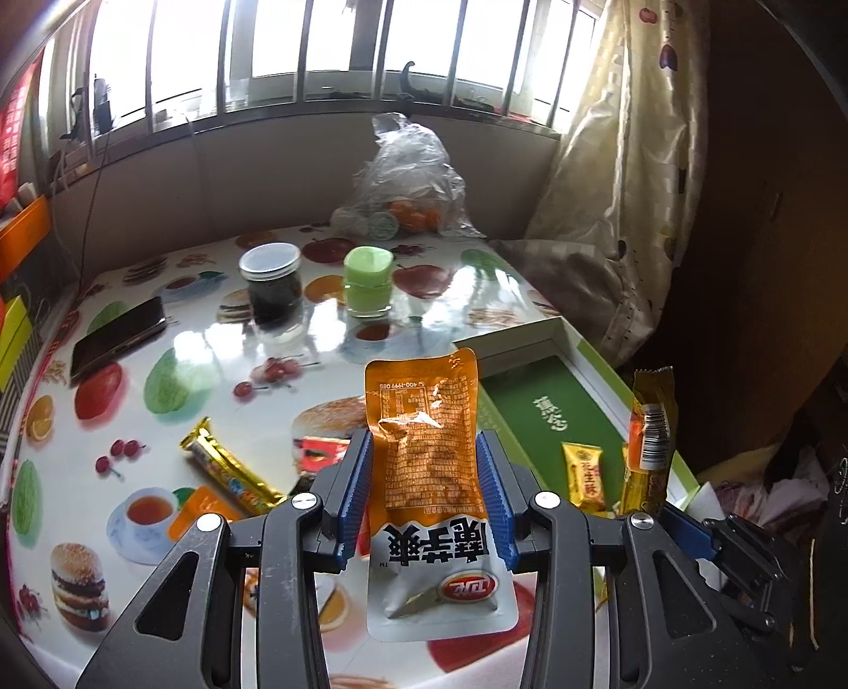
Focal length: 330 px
[request] In the camera view, does sliding the green-lidded jar at [366, 264] toward the phone mean moving it right or left?
[reply] left
[request] Which has fewer pixel columns between it and the image's right edge: the phone or the green-lidded jar at [366, 264]?
[reply] the green-lidded jar
